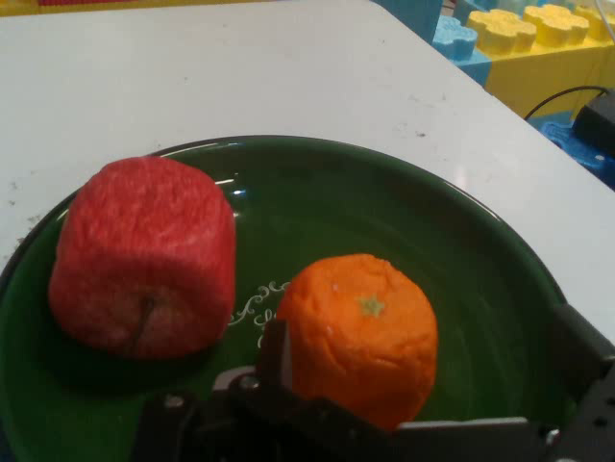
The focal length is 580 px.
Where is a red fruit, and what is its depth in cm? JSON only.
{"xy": [141, 286], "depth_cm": 19.7}
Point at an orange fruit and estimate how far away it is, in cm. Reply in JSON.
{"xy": [361, 321], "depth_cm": 19.4}
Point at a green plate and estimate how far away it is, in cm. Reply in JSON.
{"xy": [310, 199], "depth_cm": 30.4}
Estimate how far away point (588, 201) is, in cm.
35.2
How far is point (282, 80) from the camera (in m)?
0.423
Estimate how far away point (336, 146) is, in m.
0.306
